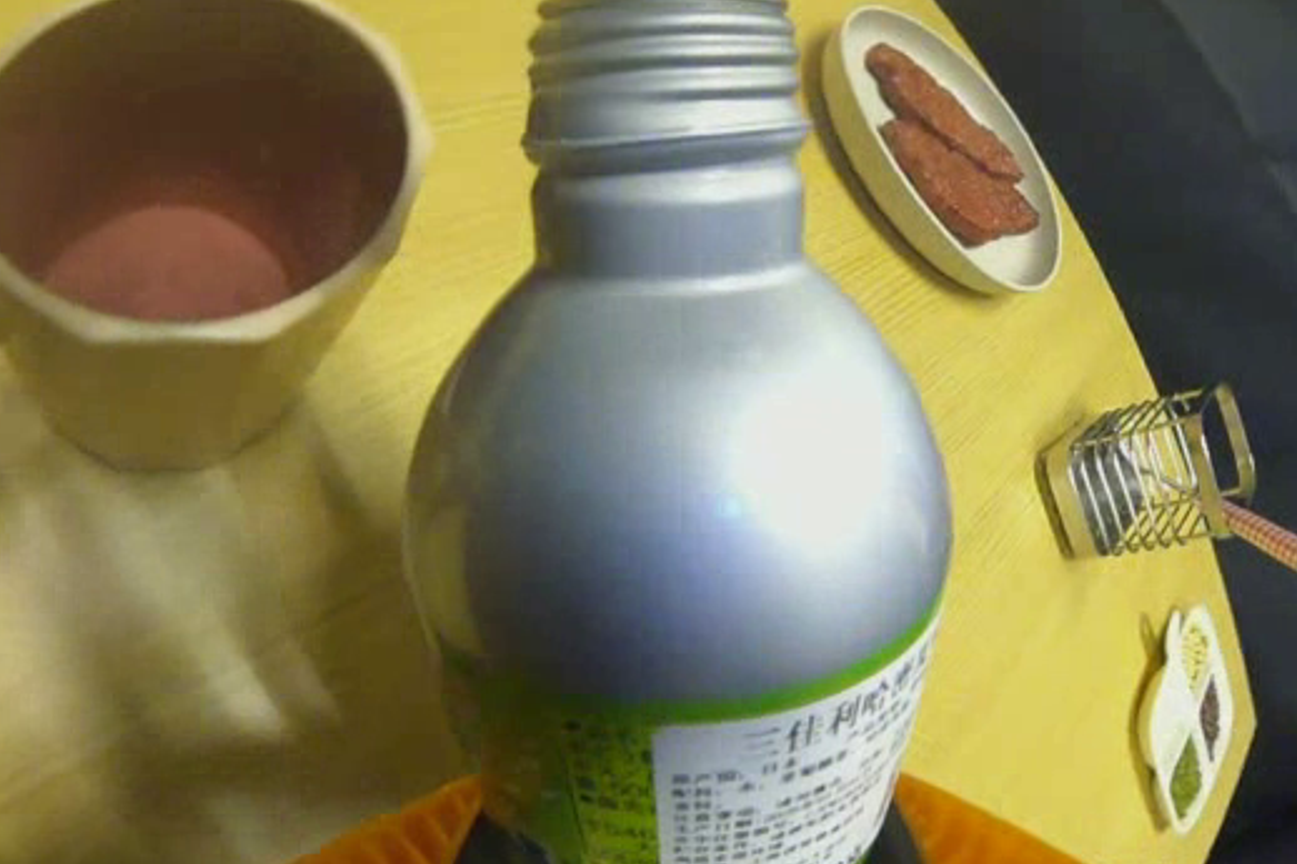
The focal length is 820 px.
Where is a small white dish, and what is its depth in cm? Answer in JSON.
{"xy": [1010, 261], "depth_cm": 44.8}
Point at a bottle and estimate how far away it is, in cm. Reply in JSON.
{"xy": [674, 499], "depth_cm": 7.1}
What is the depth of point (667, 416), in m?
0.072
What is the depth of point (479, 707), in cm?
8.6
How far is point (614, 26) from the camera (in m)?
0.066
